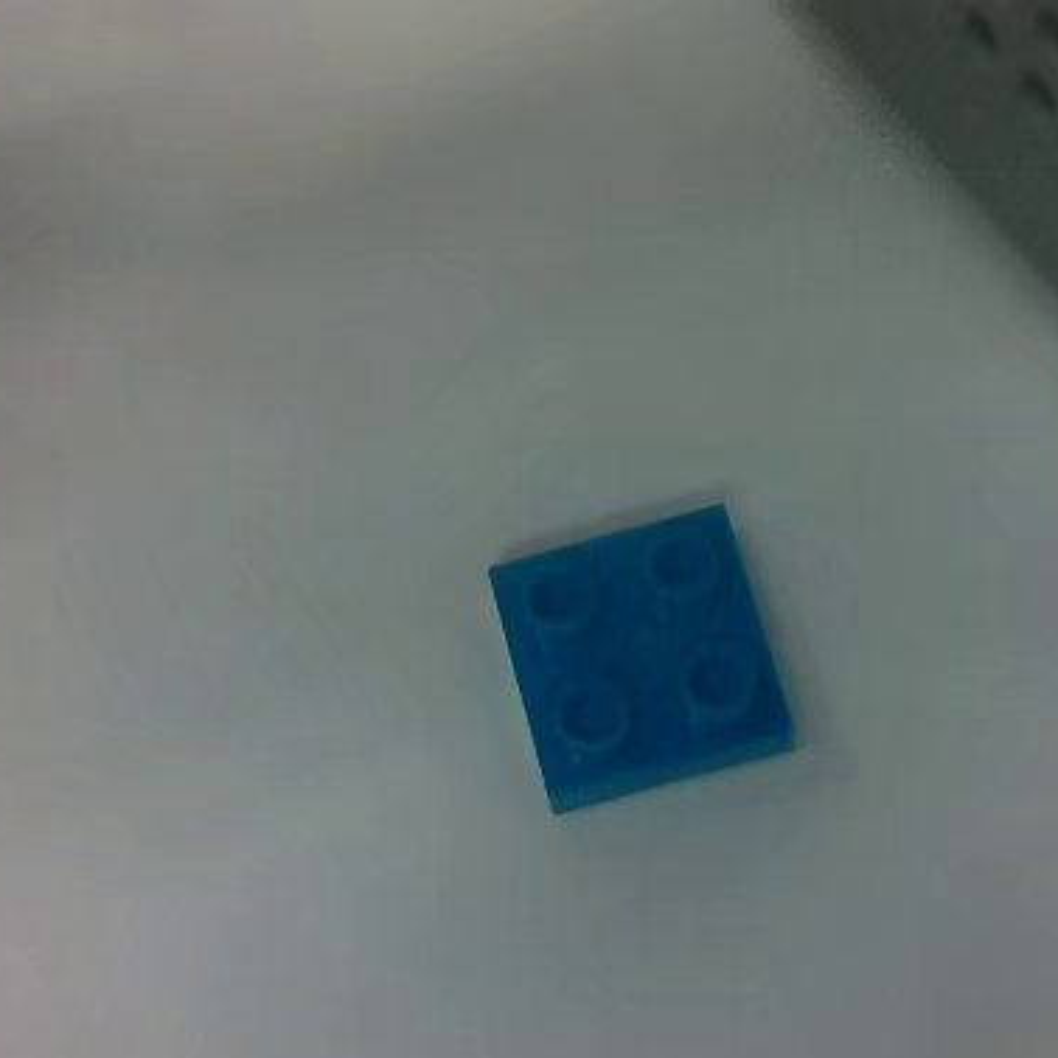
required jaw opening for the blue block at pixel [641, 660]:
1.2 in.
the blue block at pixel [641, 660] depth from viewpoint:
8.3 in.
